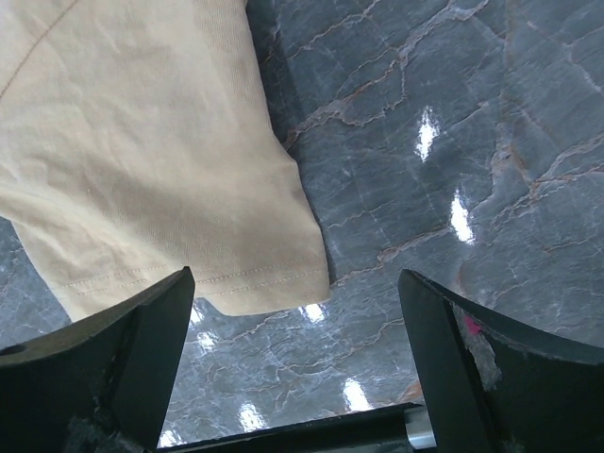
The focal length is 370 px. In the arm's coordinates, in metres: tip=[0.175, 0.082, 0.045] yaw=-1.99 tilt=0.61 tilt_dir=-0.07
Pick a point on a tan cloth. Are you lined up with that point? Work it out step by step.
Tan cloth: at (145, 167)
Where the gripper would land if lowered vertically: (310, 252)
Offset right in the image ≈ -0.086 m
Offset up in the image ≈ 0.038 m
Image right, in the arm's axes = (cos(yaw), sin(yaw)) = (cos(-1.99), sin(-1.99)) = (-0.407, -0.913)
Image up, in the arm's axes = (-sin(yaw), cos(yaw)) = (0.913, -0.407)
Move = offset right × image right + offset up × image up = -0.086 × (-0.407, -0.913) + 0.038 × (0.913, -0.407) = (0.070, 0.063) m
New position = tip + move = (0.175, 0.082) + (0.070, 0.063) = (0.245, 0.145) m
Distance to move = √(0.070² + 0.063²) = 0.094 m
Lined up (within 0.02 m)? 0.094 ≥ 0.02, so no
